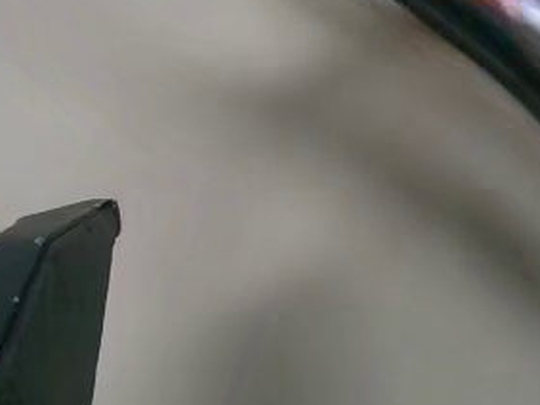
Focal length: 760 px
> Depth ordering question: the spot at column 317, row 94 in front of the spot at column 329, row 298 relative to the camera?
No
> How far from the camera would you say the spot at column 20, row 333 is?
Maybe 7 cm.
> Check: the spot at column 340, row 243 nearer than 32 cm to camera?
Yes
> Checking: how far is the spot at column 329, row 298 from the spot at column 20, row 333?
I get 9 cm.
